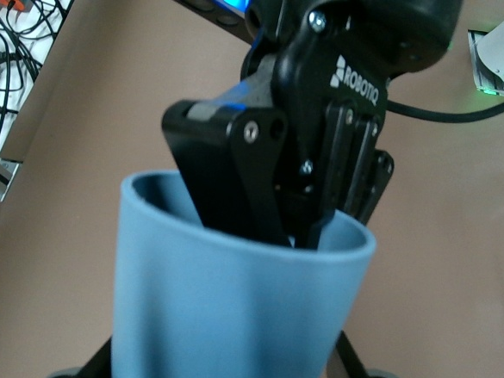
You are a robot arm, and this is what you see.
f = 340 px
lateral gap to the cup at (233, 310): 0.005 meters right
